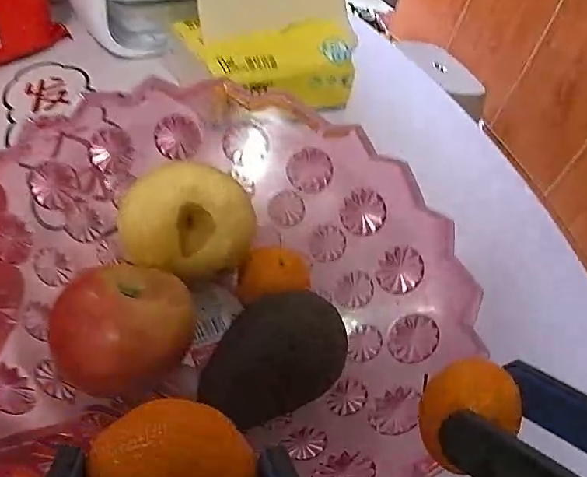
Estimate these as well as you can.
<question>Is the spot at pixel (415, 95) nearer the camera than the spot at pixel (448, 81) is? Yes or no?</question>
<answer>yes</answer>
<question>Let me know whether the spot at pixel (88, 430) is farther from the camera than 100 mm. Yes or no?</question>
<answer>yes</answer>
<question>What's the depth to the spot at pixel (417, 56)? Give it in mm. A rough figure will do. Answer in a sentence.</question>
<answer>It's roughly 1308 mm from the lens.</answer>
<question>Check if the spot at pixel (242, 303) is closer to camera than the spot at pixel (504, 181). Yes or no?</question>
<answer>yes</answer>
